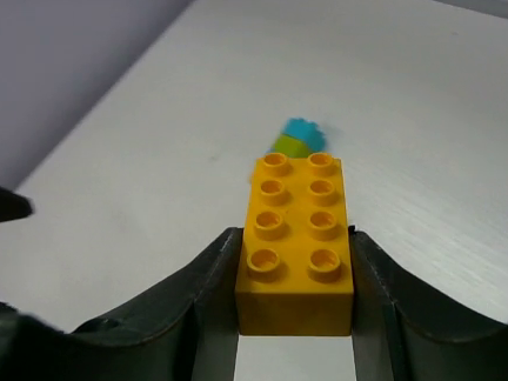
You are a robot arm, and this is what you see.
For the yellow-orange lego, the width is 3.0 cm.
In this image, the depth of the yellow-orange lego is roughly 12.2 cm.
